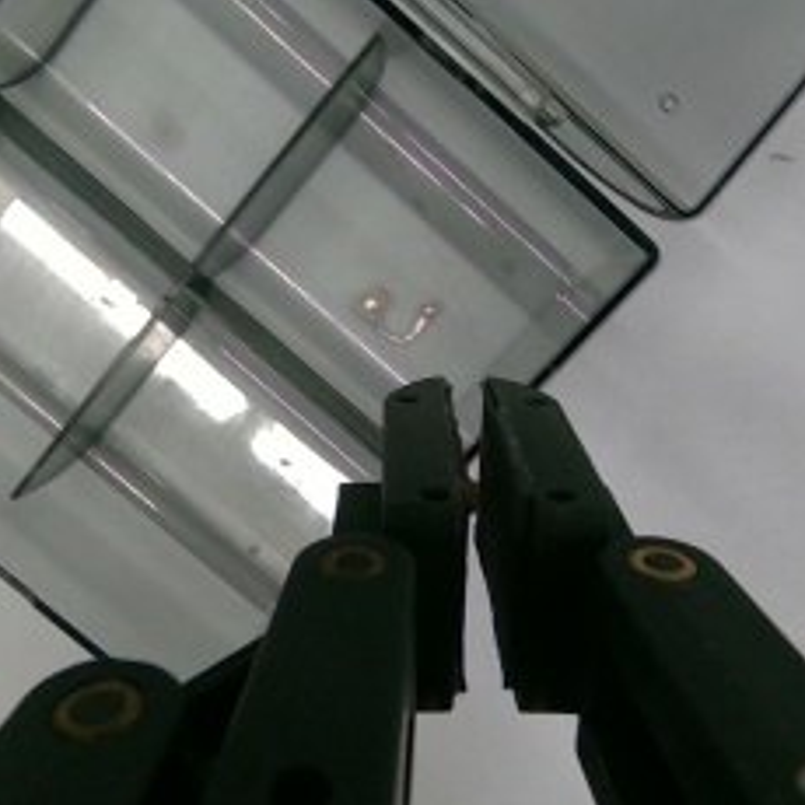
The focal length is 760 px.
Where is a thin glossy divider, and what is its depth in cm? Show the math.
Location: (334, 117)
Endpoints: (208, 274), (383, 55)
Size in the image = sqrt((383 - 208)**2 + (274 - 55)**2) = 280 px
Real size ~ 5.9 cm
Distance = focal length * real size / size in the image = 760 * 5.9 / 280 = 16.0 cm
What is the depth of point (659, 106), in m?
0.157
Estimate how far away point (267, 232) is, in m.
0.167
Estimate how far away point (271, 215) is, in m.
0.166
